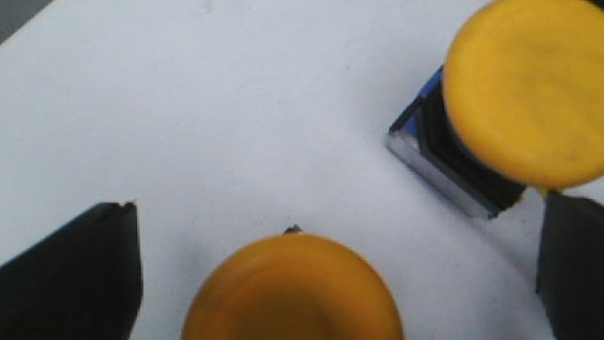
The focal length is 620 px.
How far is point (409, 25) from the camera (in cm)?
19.6
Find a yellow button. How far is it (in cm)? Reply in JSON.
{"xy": [546, 88], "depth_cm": 11.4}
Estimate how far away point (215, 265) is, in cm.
17.5
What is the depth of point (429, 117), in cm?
15.4
